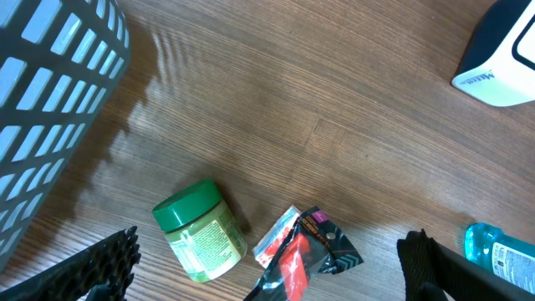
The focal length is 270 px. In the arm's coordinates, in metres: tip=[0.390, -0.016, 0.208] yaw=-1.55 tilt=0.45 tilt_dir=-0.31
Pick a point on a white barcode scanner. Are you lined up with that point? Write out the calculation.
White barcode scanner: pixel (495, 76)
Going straight down, the gripper lands at: (237, 173)
Error right in the picture ≈ 0.283 m
Error up in the picture ≈ 0.113 m
Picture right, in the arm's axes = (cos(yaw), sin(yaw)) = (cos(-1.55), sin(-1.55)) = (0.021, -1.000)
Picture up, in the arm's axes = (-sin(yaw), cos(yaw)) = (1.000, 0.021)
Move = error right * picture right + error up * picture up = 0.283 * (0.021, -1.000) + 0.113 * (1.000, 0.021) = (0.119, -0.281) m
Goal = tip + move = (0.390, -0.016) + (0.119, -0.281) = (0.509, -0.297) m
Length of the move = sqrt(0.119^2 + (-0.281)^2) = 0.305 m
Lined up (within 0.02 m)? 0.305 >= 0.02, so no
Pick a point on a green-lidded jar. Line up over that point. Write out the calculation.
Green-lidded jar: pixel (194, 216)
Going straight down, the gripper lands at: (237, 173)
Error right in the picture ≈ -0.041 m
Error up in the picture ≈ -0.031 m
Picture right, in the arm's axes = (cos(yaw), sin(yaw)) = (cos(-1.55), sin(-1.55)) = (0.021, -1.000)
Picture up, in the arm's axes = (-sin(yaw), cos(yaw)) = (1.000, 0.021)
Move = error right * picture right + error up * picture up = -0.041 * (0.021, -1.000) + (-0.031) * (1.000, 0.021) = (-0.032, 0.040) m
Goal = tip + move = (0.390, -0.016) + (-0.032, 0.040) = (0.358, 0.024) m
Length of the move = sqrt((-0.032)^2 + 0.040^2) = 0.051 m
Lined up before the move (within 0.02 m)? 0.051 >= 0.02, so no
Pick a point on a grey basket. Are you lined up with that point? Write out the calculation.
Grey basket: pixel (65, 46)
Going straight down, the gripper lands at: (237, 173)
Error right in the picture ≈ -0.105 m
Error up in the picture ≈ 0.091 m
Picture right, in the arm's axes = (cos(yaw), sin(yaw)) = (cos(-1.55), sin(-1.55)) = (0.021, -1.000)
Picture up, in the arm's axes = (-sin(yaw), cos(yaw)) = (1.000, 0.021)
Move = error right * picture right + error up * picture up = -0.105 * (0.021, -1.000) + 0.091 * (1.000, 0.021) = (0.089, 0.107) m
Goal = tip + move = (0.390, -0.016) + (0.089, 0.107) = (0.479, 0.091) m
Length of the move = sqrt(0.089^2 + 0.107^2) = 0.139 m
Lined up (within 0.02 m)? 0.139 >= 0.02, so no
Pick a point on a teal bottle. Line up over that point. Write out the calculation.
Teal bottle: pixel (500, 253)
Going straight down, the gripper lands at: (237, 173)
Error right in the picture ≈ 0.314 m
Error up in the picture ≈ -0.095 m
Picture right, in the arm's axes = (cos(yaw), sin(yaw)) = (cos(-1.55), sin(-1.55)) = (0.021, -1.000)
Picture up, in the arm's axes = (-sin(yaw), cos(yaw)) = (1.000, 0.021)
Move = error right * picture right + error up * picture up = 0.314 * (0.021, -1.000) + (-0.095) * (1.000, 0.021) = (-0.088, -0.316) m
Goal = tip + move = (0.390, -0.016) + (-0.088, -0.316) = (0.302, -0.332) m
Length of the move = sqrt((-0.088)^2 + (-0.316)^2) = 0.328 m
Lined up before the move (within 0.02 m)? 0.328 >= 0.02, so no
